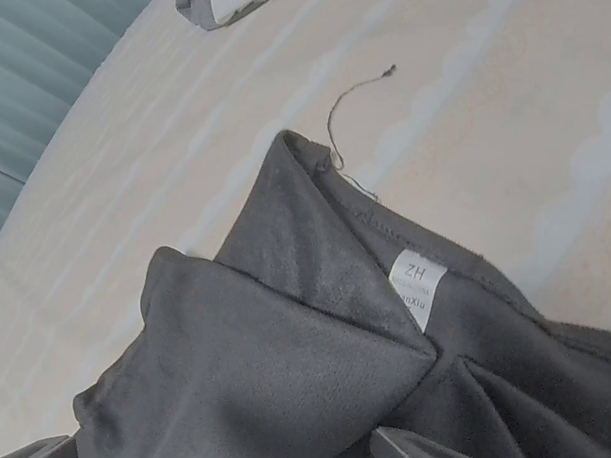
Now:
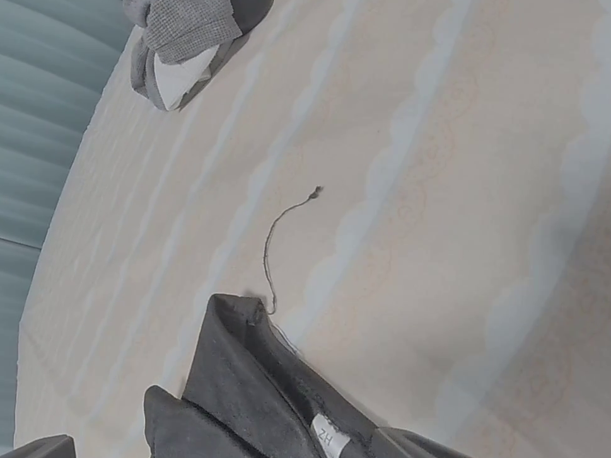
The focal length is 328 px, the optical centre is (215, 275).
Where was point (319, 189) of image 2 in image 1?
[394, 68]
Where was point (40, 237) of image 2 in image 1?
[28, 168]
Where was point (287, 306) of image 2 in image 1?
[356, 163]
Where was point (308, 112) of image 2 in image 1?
[381, 17]
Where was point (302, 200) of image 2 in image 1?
[375, 77]
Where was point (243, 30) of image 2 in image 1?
out of view
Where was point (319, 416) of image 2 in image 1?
[406, 252]
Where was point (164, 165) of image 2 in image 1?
[202, 71]
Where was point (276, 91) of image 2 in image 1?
[346, 4]
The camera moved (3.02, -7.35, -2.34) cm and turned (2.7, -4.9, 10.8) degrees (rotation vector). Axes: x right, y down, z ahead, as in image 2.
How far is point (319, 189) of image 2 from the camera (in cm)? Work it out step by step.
Match in image 1: (394, 68)
Lens distortion: too large to triangulate
Depth ≈ 16.2 cm
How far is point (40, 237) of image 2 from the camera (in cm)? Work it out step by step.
Match in image 1: (28, 168)
Lens distortion: too large to triangulate
Depth ≈ 148.7 cm
